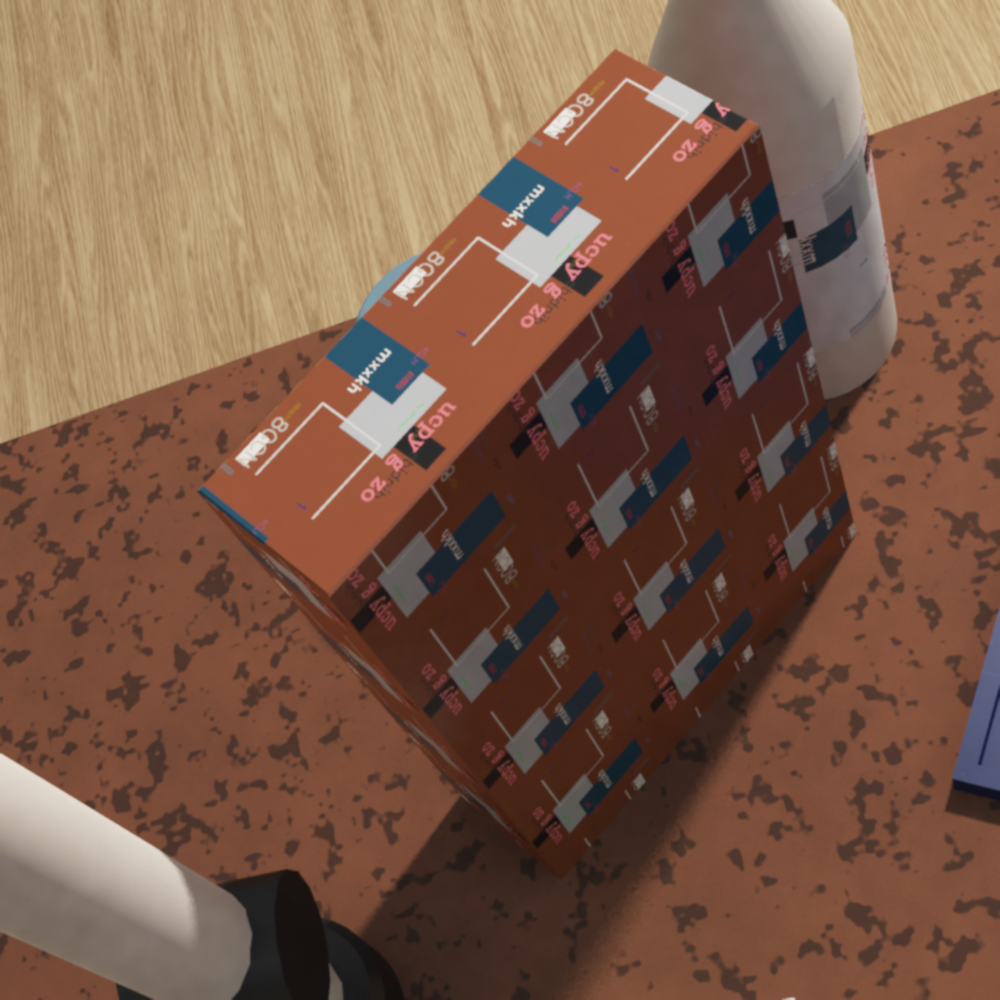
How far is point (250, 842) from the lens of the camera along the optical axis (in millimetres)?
813

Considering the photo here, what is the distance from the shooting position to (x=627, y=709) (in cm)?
72.5

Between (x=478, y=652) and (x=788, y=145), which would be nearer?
(x=478, y=652)

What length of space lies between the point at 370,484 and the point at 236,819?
0.318 meters

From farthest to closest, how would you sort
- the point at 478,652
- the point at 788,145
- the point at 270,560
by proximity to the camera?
the point at 788,145, the point at 478,652, the point at 270,560

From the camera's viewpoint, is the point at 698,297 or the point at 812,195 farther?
the point at 812,195

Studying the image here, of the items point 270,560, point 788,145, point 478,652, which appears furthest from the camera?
point 788,145

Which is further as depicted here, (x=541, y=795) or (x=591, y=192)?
(x=541, y=795)

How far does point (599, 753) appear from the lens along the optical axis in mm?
728

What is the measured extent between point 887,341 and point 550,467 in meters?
0.296

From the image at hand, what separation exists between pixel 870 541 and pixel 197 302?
3.588 ft

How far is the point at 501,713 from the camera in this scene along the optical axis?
2.130 feet

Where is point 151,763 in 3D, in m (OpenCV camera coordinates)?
(-0.155, 0.117, 0.844)

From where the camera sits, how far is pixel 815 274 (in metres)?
0.756

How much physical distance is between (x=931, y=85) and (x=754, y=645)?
1.020 m

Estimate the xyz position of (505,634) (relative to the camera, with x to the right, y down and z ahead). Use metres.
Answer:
(0.002, 0.044, 0.621)

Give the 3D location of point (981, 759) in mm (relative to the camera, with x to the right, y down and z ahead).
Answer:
(187, 101, 738)

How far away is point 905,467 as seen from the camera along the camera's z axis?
0.812 metres

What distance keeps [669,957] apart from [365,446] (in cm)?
29.1

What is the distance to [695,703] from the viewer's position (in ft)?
2.534

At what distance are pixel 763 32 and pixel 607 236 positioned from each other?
0.138 meters

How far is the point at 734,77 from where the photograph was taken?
2.185 feet

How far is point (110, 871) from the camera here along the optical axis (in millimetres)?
554
